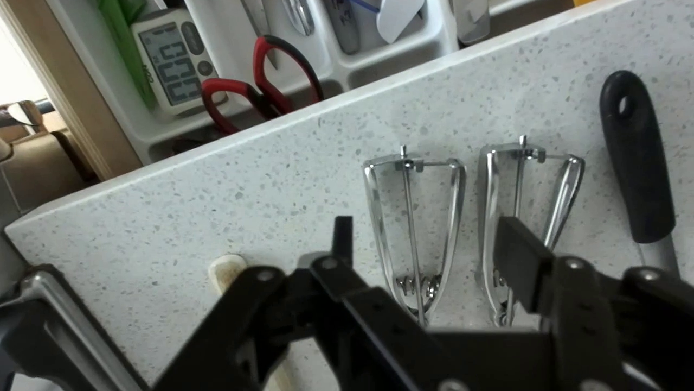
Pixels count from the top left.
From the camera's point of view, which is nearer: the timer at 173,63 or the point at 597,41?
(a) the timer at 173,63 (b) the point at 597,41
(b)
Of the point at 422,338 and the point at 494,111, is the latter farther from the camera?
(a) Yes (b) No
(a)
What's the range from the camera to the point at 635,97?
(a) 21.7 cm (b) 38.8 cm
(a)
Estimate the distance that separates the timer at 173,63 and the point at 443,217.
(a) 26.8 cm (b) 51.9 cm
(a)
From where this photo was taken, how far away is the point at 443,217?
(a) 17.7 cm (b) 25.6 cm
(b)
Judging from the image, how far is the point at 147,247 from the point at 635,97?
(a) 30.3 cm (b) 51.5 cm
(a)
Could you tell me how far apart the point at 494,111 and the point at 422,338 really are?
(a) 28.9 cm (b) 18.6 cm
(b)
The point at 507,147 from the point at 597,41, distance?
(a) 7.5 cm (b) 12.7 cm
(a)
